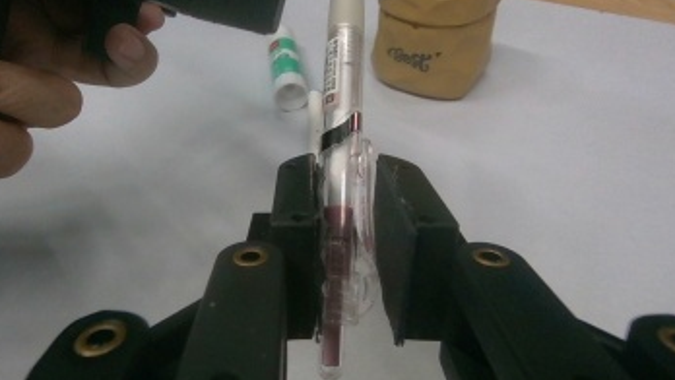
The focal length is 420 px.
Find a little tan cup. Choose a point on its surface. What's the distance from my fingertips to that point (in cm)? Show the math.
Where the fingertips would meet: at (337, 194), depth ≈ 11.2 cm
Little tan cup: at (441, 26), depth ≈ 26.0 cm
Ahead = object depth - fingertip depth = 26.0 - 11.2 = 14.8 cm
Right of the fingertips ≈ 7.6 cm
Down from the fingertips ≈ -9.6 cm
Straight-line distance = √(ahead² + right² + down²) = √(14.8² + 7.6² + (-9.6)²) = 19.2 cm
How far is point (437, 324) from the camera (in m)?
0.078
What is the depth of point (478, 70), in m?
0.290
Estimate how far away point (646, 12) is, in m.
0.377
